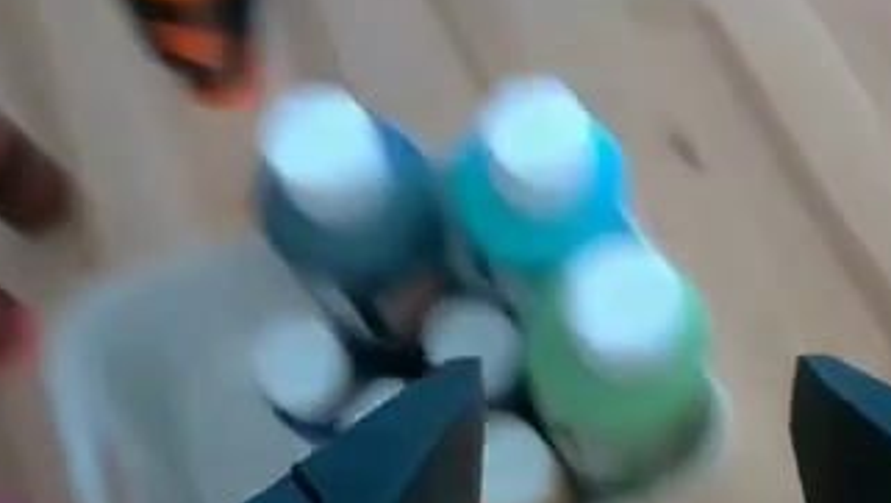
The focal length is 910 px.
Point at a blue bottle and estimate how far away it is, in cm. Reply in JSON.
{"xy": [345, 176], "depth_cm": 22.5}
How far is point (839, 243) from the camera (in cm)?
39.8
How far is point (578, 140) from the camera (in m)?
0.23
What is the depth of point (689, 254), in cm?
39.5
